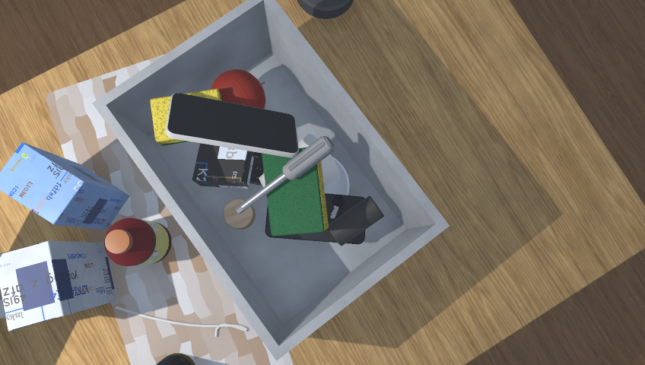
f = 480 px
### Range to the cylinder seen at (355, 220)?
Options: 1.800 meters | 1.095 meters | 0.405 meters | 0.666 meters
0.666 meters

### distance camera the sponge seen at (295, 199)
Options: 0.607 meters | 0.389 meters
0.607 meters

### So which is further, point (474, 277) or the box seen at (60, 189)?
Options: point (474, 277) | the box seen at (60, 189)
point (474, 277)

